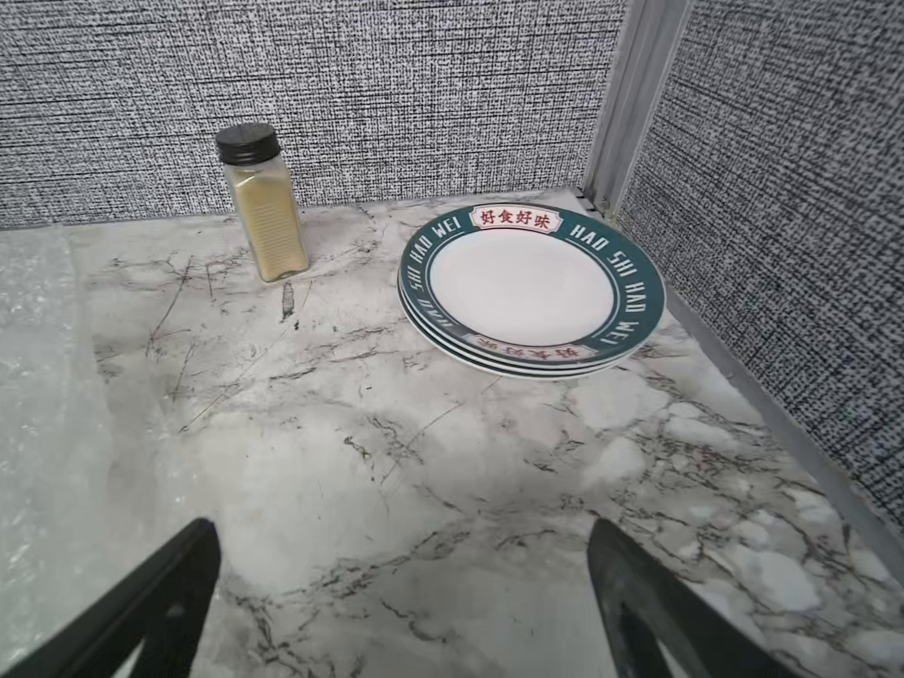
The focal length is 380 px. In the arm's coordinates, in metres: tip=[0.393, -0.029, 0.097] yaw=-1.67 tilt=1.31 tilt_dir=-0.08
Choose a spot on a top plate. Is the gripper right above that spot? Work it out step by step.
Top plate: at (524, 278)
Where the gripper would land: (414, 640)
Offset right in the picture: about 0.092 m
Offset up in the picture: about 0.220 m
Picture right, in the arm's axes = (cos(yaw), sin(yaw)) = (cos(-1.67), sin(-1.67)) = (-0.099, -0.995)
Picture up, in the arm's axes = (-sin(yaw), cos(yaw)) = (0.995, -0.099)
Move = offset right * picture right + offset up * picture up = 0.092 * (-0.099, -0.995) + 0.220 * (0.995, -0.099) = (0.210, -0.113) m
Goal = tip + move = (0.393, -0.029) + (0.210, -0.113) = (0.603, -0.142) m
Length of the move = sqrt(0.210^2 + (-0.113)^2) = 0.238 m
Lined up (within 0.02 m)? 0.238 >= 0.02, so no
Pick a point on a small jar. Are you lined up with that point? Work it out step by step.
Small jar: at (249, 151)
Where the gripper would land: (414, 640)
Offset right in the picture: about -0.109 m
Offset up in the picture: about 0.233 m
Picture right, in the arm's axes = (cos(yaw), sin(yaw)) = (cos(-1.67), sin(-1.67)) = (-0.099, -0.995)
Picture up, in the arm's axes = (-sin(yaw), cos(yaw)) = (0.995, -0.099)
Move = offset right * picture right + offset up * picture up = -0.109 * (-0.099, -0.995) + 0.233 * (0.995, -0.099) = (0.243, 0.085) m
Goal = tip + move = (0.393, -0.029) + (0.243, 0.085) = (0.636, 0.056) m
Length of the move = sqrt(0.243^2 + 0.085^2) = 0.257 m
Lined up (within 0.02 m)? 0.257 >= 0.02, so no
